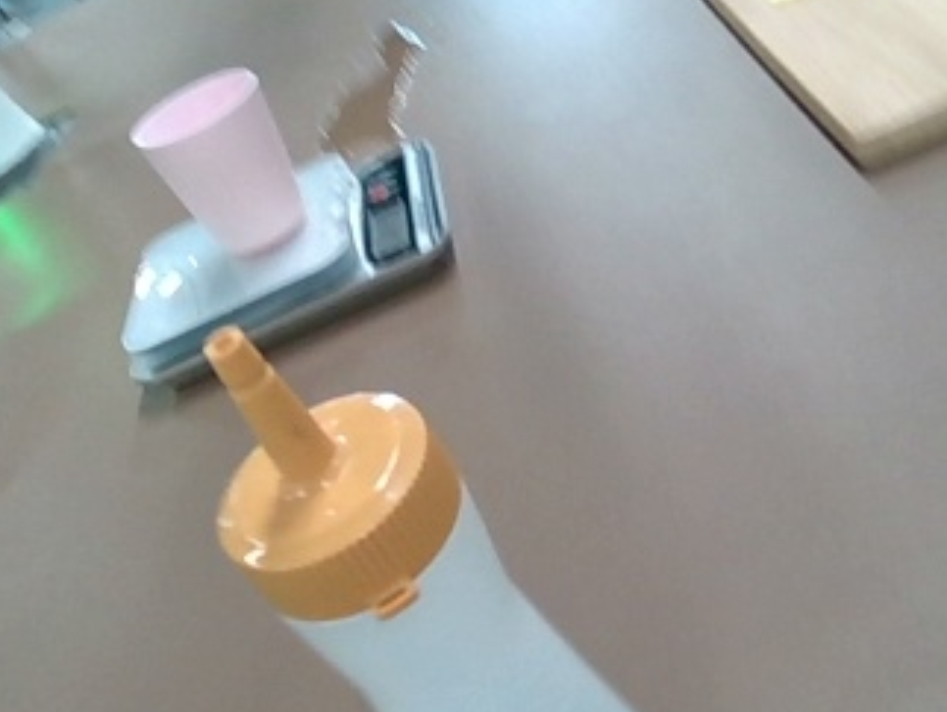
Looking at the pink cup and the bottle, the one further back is the pink cup.
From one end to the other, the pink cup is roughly 10 cm.
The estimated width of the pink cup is 7 cm.
